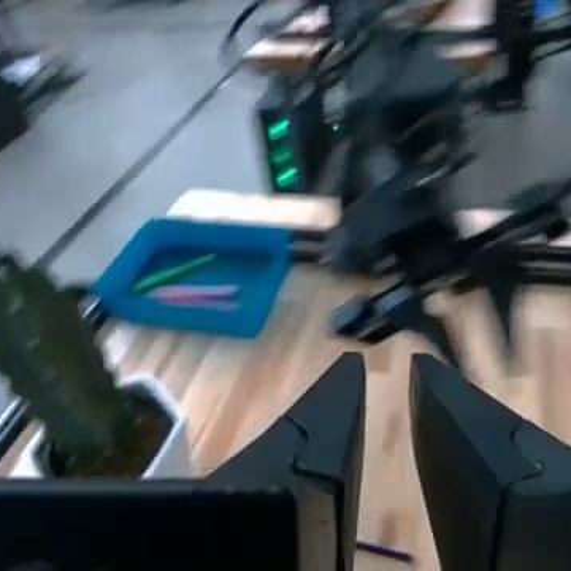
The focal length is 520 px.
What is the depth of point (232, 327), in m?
0.740
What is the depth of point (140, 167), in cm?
304.3
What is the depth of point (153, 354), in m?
0.733
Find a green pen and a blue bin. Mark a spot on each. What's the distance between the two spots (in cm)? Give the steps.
Green pen: at (159, 278), depth ≈ 84.0 cm
Blue bin: at (170, 243), depth ≈ 88.9 cm
Offset across the image ≈ 6.2 cm
Depth offset = 88.9 - 84.0 = 4.9 cm
Total distance = √(offset across the image² + depth offset²) = √(6.2² + 4.9²) = 7.9 cm
